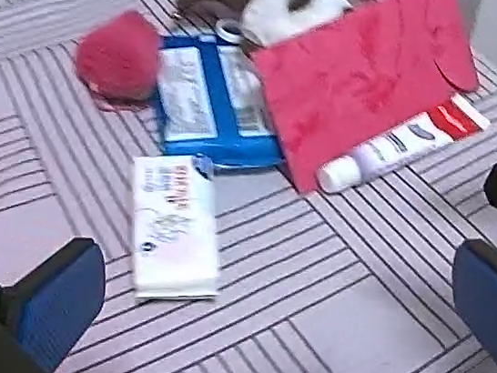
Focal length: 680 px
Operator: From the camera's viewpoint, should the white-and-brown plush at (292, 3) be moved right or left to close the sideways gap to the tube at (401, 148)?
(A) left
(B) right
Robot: B
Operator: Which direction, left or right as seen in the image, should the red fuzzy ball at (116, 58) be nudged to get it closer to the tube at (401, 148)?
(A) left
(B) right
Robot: B
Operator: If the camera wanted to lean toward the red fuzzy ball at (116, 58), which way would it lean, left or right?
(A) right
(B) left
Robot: B
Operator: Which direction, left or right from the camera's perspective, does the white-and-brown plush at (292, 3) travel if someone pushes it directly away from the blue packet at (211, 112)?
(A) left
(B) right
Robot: B
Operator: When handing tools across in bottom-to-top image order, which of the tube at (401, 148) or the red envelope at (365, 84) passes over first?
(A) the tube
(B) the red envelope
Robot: A
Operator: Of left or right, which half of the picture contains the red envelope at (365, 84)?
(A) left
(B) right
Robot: B
